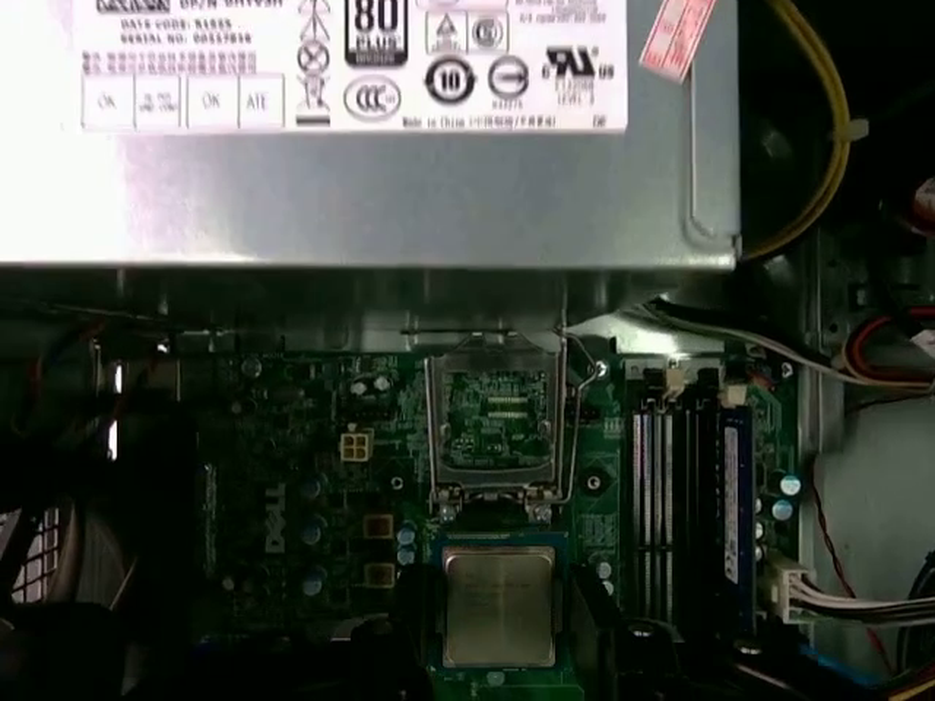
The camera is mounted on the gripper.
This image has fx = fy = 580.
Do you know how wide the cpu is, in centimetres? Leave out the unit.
2.8
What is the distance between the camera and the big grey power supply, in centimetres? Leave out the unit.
8.1
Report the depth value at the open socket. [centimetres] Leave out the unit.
22.3
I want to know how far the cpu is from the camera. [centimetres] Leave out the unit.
15.2
